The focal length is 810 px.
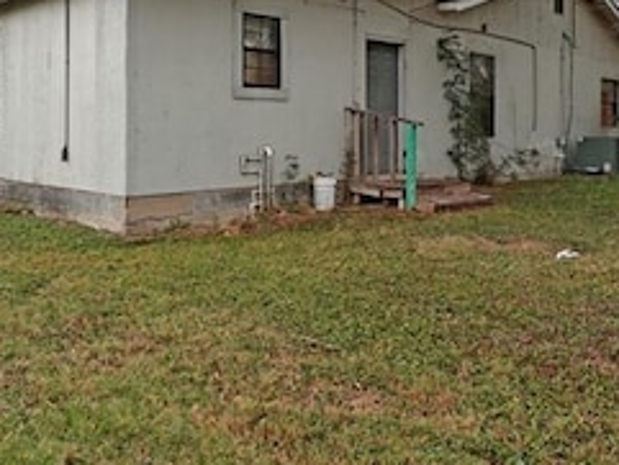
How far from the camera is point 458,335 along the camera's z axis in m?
4.39

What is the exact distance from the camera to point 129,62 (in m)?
7.85

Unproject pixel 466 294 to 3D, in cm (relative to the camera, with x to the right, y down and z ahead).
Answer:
(102, 38, 530)

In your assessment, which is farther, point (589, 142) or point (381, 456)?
point (589, 142)

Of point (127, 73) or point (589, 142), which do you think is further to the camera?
point (589, 142)

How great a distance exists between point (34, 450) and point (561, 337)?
8.53ft

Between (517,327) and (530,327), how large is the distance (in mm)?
69

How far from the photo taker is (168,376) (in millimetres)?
3820

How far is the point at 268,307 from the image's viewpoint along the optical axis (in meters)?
5.06

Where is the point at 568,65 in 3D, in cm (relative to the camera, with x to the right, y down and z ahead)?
(447, -288, 1346)

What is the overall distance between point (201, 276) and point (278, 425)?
288 cm

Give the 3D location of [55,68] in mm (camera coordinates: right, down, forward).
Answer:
(-2827, -1865, 9086)

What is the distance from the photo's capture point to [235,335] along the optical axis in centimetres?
446

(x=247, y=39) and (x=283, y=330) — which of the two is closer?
(x=283, y=330)

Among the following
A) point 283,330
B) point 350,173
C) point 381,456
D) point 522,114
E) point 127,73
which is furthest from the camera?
point 522,114

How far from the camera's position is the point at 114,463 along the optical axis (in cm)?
293

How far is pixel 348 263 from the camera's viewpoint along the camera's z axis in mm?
6363

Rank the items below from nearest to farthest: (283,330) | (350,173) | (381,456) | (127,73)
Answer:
(381,456), (283,330), (127,73), (350,173)

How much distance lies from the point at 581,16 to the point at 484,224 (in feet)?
24.1

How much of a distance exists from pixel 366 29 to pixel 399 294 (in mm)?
5425

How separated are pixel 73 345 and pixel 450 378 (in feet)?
6.37

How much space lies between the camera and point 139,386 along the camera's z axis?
3684 mm

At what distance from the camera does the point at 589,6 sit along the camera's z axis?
14.0 metres
